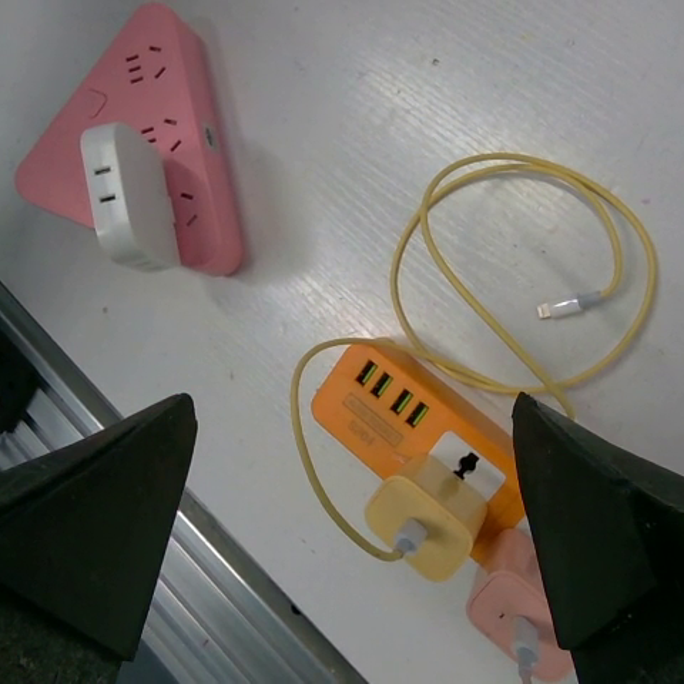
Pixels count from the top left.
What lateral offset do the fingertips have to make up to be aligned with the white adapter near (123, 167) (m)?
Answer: left by 0.107 metres
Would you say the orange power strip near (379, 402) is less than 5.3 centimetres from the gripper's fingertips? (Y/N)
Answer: N
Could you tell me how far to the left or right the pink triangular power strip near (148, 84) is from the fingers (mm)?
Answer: left by 118 millimetres
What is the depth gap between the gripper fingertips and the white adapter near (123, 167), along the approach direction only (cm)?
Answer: 13.7 centimetres
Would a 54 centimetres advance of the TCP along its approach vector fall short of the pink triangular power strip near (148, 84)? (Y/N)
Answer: N
